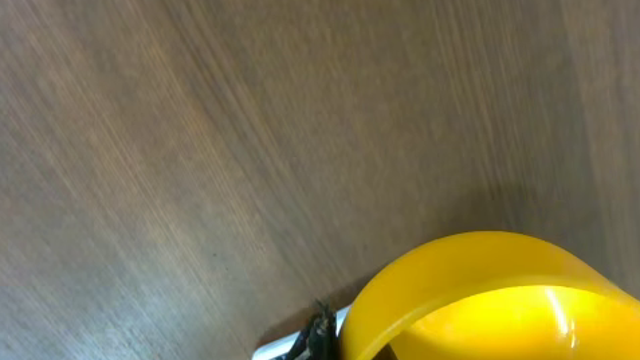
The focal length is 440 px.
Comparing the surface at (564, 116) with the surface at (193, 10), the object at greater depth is the surface at (564, 116).
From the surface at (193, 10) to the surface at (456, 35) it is 7.2 in.
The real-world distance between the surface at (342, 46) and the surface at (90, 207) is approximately 8.0 in.
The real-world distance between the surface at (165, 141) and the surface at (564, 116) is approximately 12.2 in.
